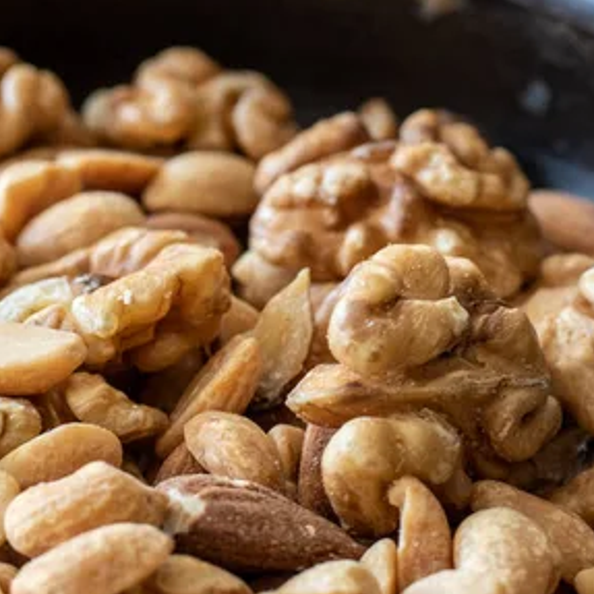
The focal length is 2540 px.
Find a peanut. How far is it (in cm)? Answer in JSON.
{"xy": [85, 572], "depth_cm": 21.7}
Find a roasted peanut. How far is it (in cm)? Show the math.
Pixel: (79, 508)
Edge pixels: (5, 526), (158, 493)
Span in pixels = sqrt((158 - 5)^2 + (526 - 493)^2) = 157 px
Real span ≈ 1.4 cm
Distance from the camera = focal length * real span / span in pixels = 2540 * 1.4 / 157 = 22.6 cm
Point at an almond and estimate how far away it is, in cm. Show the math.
Pixel: (251, 526)
Edge pixels: (160, 489), (359, 555)
Span in pixels = sqrt((359 - 160)^2 + (555 - 489)^2) = 210 px
Real span ≈ 1.9 cm
Distance from the camera = focal length * real span / span in pixels = 2540 * 1.9 / 210 = 23.0 cm
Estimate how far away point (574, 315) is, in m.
0.258
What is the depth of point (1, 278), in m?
0.270
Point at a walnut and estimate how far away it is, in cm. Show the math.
Pixel: (402, 210)
Edge pixels: (255, 212), (526, 210)
Span in pixels = sqrt((526 - 255)^2 + (212 - 210)^2) = 271 px
Real span ≈ 2.9 cm
Distance from the camera = focal length * real span / span in pixels = 2540 * 2.9 / 271 = 27.2 cm
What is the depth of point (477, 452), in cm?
24.4
